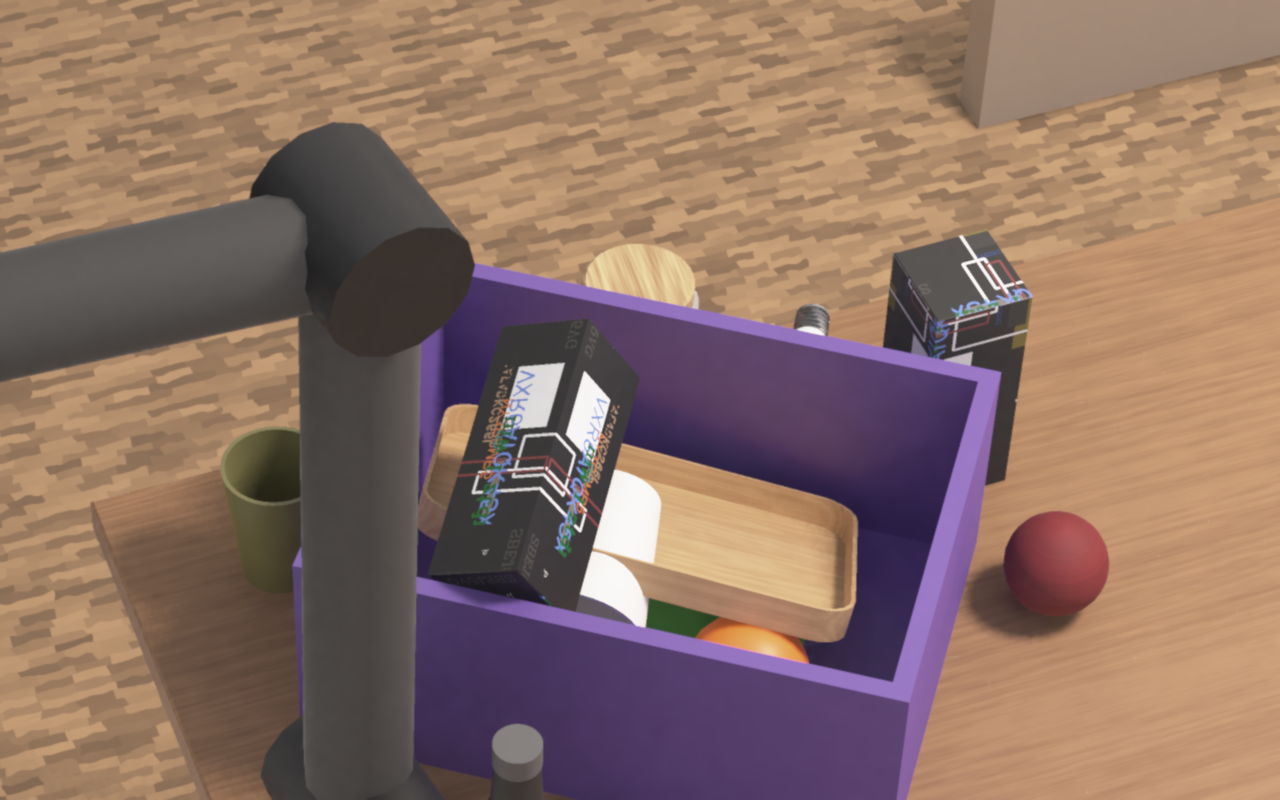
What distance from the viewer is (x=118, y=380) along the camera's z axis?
3634 mm

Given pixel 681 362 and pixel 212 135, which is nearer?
pixel 681 362

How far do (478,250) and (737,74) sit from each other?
38.4 centimetres

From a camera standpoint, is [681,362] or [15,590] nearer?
[681,362]

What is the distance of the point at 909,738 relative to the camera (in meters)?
2.41

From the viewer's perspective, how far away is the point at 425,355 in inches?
102.09

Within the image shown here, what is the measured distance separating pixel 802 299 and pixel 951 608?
1224 mm

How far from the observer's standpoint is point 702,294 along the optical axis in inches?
147.41

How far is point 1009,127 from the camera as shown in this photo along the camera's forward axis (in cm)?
393.4

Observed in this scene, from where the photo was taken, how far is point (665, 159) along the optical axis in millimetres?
3882

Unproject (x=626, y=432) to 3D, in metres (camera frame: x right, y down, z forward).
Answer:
(-0.009, 0.023, 2.659)

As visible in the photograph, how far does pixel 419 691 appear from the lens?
2455 millimetres

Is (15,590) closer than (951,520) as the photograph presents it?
No

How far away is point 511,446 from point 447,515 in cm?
6.0

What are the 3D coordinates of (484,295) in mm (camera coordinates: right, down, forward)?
(-107, -72, 2600)

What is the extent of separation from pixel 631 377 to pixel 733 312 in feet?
4.07

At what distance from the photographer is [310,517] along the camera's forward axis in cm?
214.7
